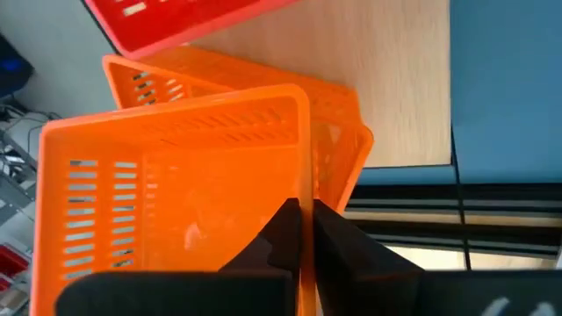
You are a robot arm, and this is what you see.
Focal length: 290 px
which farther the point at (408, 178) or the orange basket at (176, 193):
The point at (408, 178)
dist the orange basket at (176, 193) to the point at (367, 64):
14.3 cm
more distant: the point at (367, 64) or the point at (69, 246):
The point at (367, 64)
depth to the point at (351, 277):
6.0 cm
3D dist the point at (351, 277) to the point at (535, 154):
23.6 cm
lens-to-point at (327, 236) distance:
7.3 cm
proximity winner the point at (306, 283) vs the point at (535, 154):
The point at (306, 283)
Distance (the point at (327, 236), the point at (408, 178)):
22.4 cm
